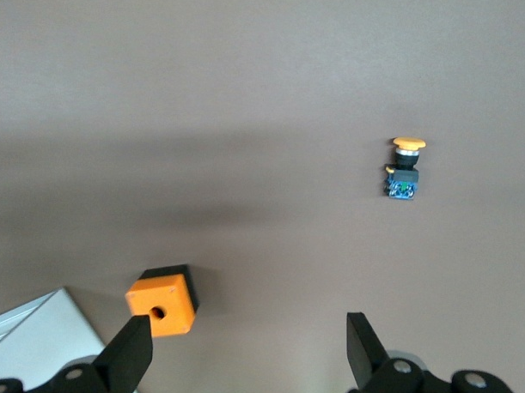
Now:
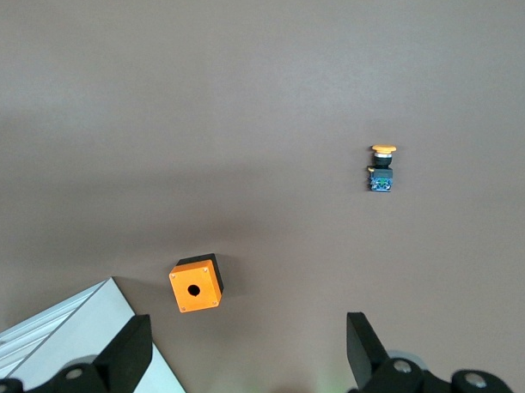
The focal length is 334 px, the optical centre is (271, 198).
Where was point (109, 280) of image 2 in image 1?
[60, 290]
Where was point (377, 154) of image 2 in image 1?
[400, 151]
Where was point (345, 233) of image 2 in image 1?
[352, 247]
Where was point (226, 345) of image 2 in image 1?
[202, 369]
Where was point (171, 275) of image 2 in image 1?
[130, 294]
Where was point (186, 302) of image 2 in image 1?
hidden
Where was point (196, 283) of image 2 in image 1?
[161, 304]
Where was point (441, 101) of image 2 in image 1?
[490, 82]
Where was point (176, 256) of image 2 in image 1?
[141, 265]
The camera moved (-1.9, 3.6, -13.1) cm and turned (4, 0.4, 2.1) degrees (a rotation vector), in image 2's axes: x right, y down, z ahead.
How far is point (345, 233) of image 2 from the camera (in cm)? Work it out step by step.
Same point in image 1: (352, 247)
Lens distortion: small
With the camera's turn undone = (352, 247) rotated by (-4, -0.4, -2.1) degrees = (353, 268)
Disparity in y = 268 − 233 = 35 px
Pixels from centre = 268 − 198 = 70 px
Depth = (focal length × move down − pixels from centre × move ahead) ÷ disparity = (334 × 3.6 − 70 × (-13.1)) ÷ 35 = (1202.4 − (-917)) ÷ 35 = 2119.4 ÷ 35 = 60.6 cm
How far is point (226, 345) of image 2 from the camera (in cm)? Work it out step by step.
Same point in image 1: (202, 369)
Lens distortion: small
With the camera's turn undone = (202, 369) rotated by (-4, -0.4, -2.1) degrees = (204, 402)
Disparity in y = 402 − 345 = 57 px
Pixels from centre = 402 − 198 = 204 px
Depth = (focal length × move down − pixels from centre × move ahead) ÷ disparity = (334 × 3.6 − 204 × (-13.1)) ÷ 57 = (1202.4 − (-2672.4)) ÷ 57 = 3874.8 ÷ 57 = 68.0 cm
